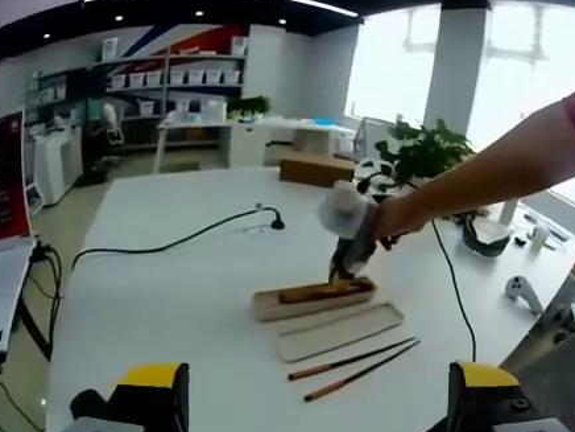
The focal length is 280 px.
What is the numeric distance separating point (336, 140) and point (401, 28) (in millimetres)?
2093

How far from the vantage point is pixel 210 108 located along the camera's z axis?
3.296 metres

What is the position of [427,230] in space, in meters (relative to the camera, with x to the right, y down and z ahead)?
(0.458, 0.043, 0.834)

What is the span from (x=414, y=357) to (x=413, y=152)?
2.796 feet

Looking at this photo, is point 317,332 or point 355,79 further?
point 355,79

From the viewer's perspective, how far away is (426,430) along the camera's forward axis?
247mm

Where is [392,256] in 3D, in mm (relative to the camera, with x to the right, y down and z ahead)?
(260, 101, 656)

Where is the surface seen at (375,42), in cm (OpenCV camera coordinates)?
(129.4, -285.5, 376.1)

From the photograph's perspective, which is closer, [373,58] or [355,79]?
[373,58]

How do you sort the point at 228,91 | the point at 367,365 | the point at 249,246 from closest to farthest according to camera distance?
the point at 367,365 < the point at 249,246 < the point at 228,91

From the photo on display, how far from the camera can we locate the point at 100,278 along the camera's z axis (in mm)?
479

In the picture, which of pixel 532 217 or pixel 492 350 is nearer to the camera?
pixel 492 350

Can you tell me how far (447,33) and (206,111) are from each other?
10.094ft

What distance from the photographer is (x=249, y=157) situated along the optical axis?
10.308 ft

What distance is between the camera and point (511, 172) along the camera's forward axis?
24.3cm

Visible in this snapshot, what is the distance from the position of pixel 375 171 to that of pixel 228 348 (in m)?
0.889

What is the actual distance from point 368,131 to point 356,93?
222.4cm

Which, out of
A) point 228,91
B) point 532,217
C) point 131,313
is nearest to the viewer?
point 131,313

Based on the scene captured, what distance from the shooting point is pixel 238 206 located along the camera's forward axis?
2.808ft

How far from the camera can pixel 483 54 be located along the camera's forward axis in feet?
6.595

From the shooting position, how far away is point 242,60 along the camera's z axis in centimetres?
515.4

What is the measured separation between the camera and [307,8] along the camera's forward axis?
4.446 meters

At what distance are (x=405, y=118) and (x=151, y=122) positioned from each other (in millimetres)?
4546
